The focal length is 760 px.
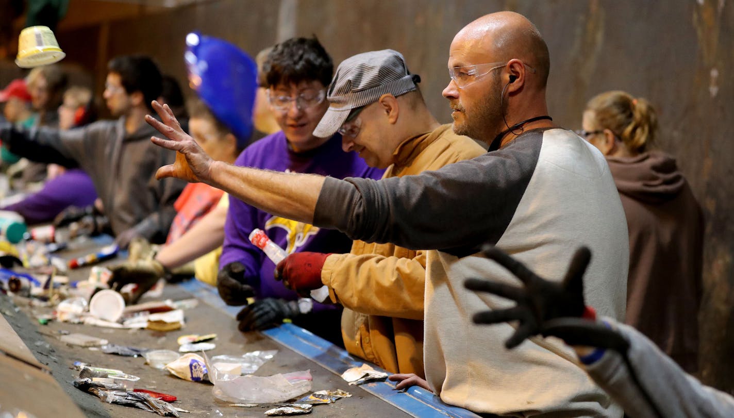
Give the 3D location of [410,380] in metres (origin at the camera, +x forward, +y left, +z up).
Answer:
(2.61, -0.15, -0.59)

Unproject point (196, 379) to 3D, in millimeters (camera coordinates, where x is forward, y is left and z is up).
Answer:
(2805, 628, -629)

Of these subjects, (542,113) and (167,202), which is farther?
(167,202)

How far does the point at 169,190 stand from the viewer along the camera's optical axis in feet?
17.7

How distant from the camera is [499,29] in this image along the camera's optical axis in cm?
229

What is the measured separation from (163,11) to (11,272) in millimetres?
6813

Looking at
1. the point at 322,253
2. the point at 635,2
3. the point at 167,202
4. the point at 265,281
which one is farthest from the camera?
the point at 167,202

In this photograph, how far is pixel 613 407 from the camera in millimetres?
2229

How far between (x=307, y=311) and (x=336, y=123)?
0.98 meters

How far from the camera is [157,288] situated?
4.41m

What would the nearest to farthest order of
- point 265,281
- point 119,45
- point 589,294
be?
1. point 589,294
2. point 265,281
3. point 119,45

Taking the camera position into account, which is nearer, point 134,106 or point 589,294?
point 589,294

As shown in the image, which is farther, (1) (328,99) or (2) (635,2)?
(2) (635,2)

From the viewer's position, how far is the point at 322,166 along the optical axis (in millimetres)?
3465

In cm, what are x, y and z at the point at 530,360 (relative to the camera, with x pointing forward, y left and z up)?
(217, -47, -43)

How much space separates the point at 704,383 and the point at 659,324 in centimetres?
61

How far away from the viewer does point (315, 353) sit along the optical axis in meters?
3.07

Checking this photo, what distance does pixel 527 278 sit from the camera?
1.59 meters

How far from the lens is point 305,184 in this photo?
2.09 metres

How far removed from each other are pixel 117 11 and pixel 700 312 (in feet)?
33.8

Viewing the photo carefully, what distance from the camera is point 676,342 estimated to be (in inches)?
157

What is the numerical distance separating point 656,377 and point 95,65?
1245 cm

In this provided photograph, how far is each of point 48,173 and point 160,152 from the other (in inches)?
129
